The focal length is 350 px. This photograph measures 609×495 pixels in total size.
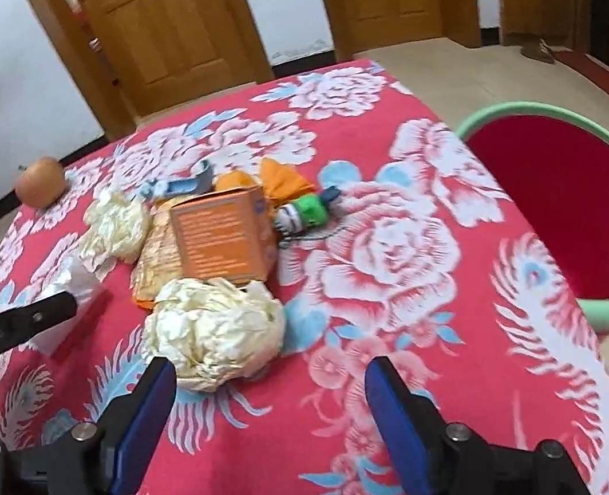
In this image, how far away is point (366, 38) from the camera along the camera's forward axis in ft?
6.097

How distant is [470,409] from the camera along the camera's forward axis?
0.137 meters

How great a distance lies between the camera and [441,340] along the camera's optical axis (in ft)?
0.537

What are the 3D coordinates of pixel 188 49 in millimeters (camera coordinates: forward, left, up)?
(1702, 625, 1145)

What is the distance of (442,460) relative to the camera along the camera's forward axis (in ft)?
0.220

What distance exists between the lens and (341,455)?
13.6cm

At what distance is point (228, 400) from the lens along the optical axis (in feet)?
0.539

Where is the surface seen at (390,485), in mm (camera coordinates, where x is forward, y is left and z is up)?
(123, -40, -100)

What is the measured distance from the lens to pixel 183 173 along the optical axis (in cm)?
31.7

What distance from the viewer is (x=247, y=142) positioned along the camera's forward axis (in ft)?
1.074

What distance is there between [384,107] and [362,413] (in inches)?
11.06

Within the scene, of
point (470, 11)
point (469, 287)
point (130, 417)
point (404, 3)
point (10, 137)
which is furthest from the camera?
point (404, 3)

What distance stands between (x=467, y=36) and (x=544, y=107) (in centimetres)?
203.5

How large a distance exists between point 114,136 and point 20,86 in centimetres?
66.1

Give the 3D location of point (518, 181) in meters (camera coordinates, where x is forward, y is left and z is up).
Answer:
(0.354, -0.253, 0.080)

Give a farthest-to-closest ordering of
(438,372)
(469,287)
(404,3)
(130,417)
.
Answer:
(404,3), (469,287), (438,372), (130,417)

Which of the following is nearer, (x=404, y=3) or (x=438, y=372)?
(x=438, y=372)

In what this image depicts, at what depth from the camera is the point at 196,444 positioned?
150 millimetres

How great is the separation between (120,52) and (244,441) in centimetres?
221.0

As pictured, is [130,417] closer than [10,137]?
Yes

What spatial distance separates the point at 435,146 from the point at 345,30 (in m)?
1.736

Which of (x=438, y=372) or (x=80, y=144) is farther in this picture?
(x=80, y=144)

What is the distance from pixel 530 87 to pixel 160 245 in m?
1.876
